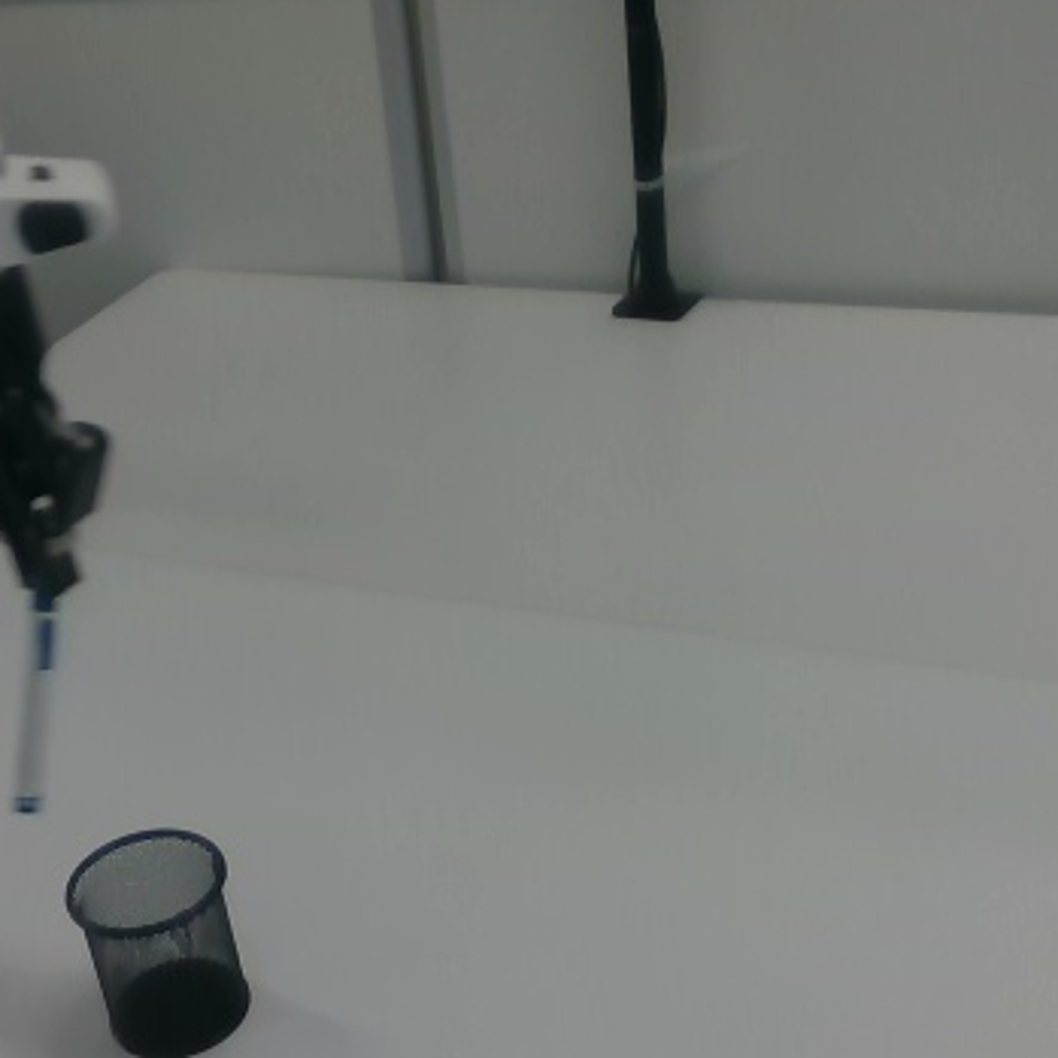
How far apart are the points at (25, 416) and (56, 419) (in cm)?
1.5
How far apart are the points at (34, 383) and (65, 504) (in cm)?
6.2
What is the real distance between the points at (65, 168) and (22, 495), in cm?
16.4
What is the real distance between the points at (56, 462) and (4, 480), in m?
0.04
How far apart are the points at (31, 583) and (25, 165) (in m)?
0.22
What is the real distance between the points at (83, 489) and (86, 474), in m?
0.008
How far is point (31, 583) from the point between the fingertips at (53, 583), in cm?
1.1
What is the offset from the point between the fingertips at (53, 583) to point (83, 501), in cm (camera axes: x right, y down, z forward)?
2.4, -4.0, -4.4
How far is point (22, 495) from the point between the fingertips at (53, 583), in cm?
7.1
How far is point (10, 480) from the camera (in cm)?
93.7
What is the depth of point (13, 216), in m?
0.86
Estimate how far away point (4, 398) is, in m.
0.91
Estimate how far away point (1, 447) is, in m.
0.93
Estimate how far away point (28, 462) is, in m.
0.93
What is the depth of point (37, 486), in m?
0.95
